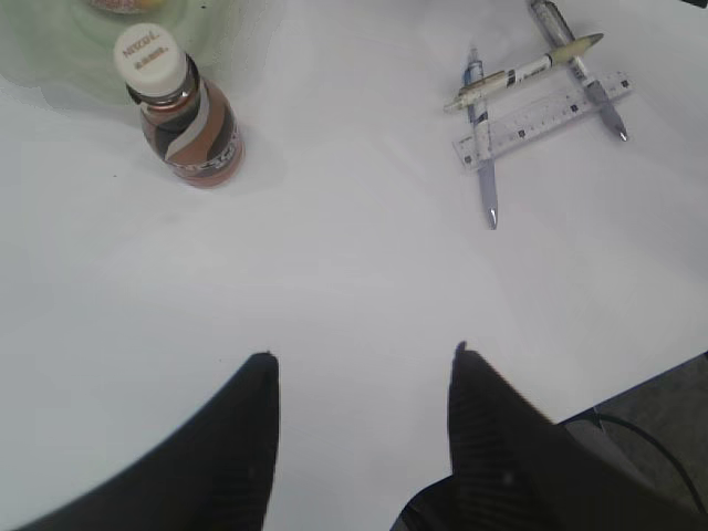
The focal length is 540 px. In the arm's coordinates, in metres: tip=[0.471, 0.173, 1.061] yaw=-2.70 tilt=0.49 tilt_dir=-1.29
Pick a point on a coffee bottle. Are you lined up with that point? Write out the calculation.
Coffee bottle: at (183, 111)
Going straight down, the gripper lands at: (326, 333)
Offset right in the picture: about -0.083 m
Offset up in the picture: about 0.124 m
Picture right, in the arm's axes = (cos(yaw), sin(yaw)) = (cos(-2.70), sin(-2.70)) = (-0.904, -0.427)
Picture up, in the arm's axes = (-sin(yaw), cos(yaw)) = (0.427, -0.904)
Move = offset right * picture right + offset up * picture up = -0.083 * (-0.904, -0.427) + 0.124 * (0.427, -0.904) = (0.128, -0.077) m
Target = tip + move = (0.471, 0.173) + (0.128, -0.077) = (0.599, 0.096) m
Distance to move = sqrt(0.128^2 + (-0.077)^2) = 0.149 m
Lined up (within 0.02 m)? 0.149 >= 0.02, so no
